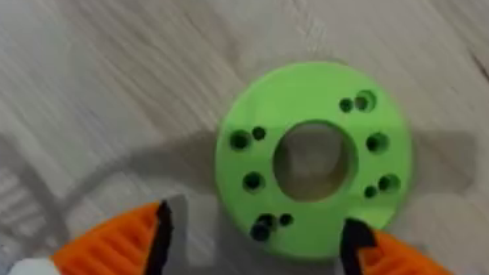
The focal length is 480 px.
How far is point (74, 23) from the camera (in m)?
0.219
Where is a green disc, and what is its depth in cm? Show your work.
Position in the image: (314, 91)
Edges: (227, 211), (395, 106)
Span in the image = sqrt((395 - 227)^2 + (211 - 106)^2) = 198 px
True span: about 8.6 cm
Depth = focal length * true span / span in the image = 480 * 8.6 / 198 = 20.8 cm
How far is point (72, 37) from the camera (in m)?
0.220
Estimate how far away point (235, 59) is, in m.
0.224
